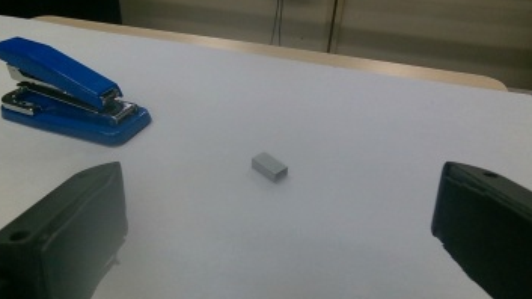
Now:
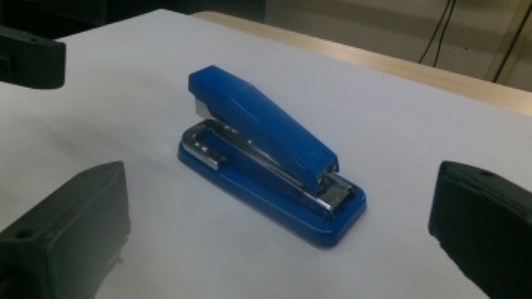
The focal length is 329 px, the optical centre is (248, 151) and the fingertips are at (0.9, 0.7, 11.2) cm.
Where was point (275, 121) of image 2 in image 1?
[68, 67]
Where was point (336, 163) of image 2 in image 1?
[118, 90]
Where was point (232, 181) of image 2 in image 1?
[46, 121]
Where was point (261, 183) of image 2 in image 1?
[69, 117]
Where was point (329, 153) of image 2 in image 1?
[109, 82]
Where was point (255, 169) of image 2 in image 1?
[66, 109]
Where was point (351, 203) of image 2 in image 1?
[135, 115]
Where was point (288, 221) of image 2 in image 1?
[89, 135]
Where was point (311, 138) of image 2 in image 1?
[95, 74]
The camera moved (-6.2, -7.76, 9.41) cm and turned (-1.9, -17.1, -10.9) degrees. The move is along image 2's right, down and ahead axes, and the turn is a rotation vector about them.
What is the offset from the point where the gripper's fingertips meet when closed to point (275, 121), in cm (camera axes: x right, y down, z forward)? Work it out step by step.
Same point in image 1: (68, 67)
Lens distortion: small
Corrected for the turn = (68, 67) rotated by (1.9, 17.1, 10.9) degrees = (197, 43)
Shift in x = 197 - 275 = -78 px
Pixels from centre = 197 - 248 = -51 px
Depth = (focal length * move right - pixels from centre * move ahead) / shift = (329 * (-6.2) - (-51) * 9.41) / (-78) = (-2039.8 - (-479.91)) / (-78) = -1559.89 / (-78) = 20.0 cm
Right of the camera = (x - centre x) * depth / focal length = (275 - 248) * 20.0 / 329 = 1.6 cm
Down from the camera = (y - centre y) * depth / focal length = (121 - 151) * 20.0 / 329 = -1.8 cm
Offset = (right, down, depth) - fingertips = (1.6, -1.8, 20.0) - (0.9, 0.7, 11.2) = (0.7, -2.5, 8.8) cm
Is that point where the fingertips would close? no
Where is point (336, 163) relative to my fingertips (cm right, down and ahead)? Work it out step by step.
Same point in image 1: (118, 90)
Lens distortion: small
Corrected for the turn = (118, 90) rotated by (1.9, 17.1, 10.9) degrees = (235, 70)
Shift in x = 235 - 336 = -101 px
Pixels from centre = 235 - 248 = -13 px
Depth = (focal length * move right - pixels from centre * move ahead) / shift = (329 * (-6.2) - (-13) * 9.41) / (-101) = (-2039.8 - (-122.33)) / (-101) = -1917.47 / (-101) = 19.0 cm
Right of the camera = (x - centre x) * depth / focal length = (336 - 248) * 19.0 / 329 = 5.1 cm
Down from the camera = (y - centre y) * depth / focal length = (163 - 151) * 19.0 / 329 = 0.7 cm
Offset = (right, down, depth) - fingertips = (5.1, 0.7, 19.0) - (0.9, 0.7, 11.2) = (4.2, 0.0, 7.8) cm
Is that point where the fingertips would close? no
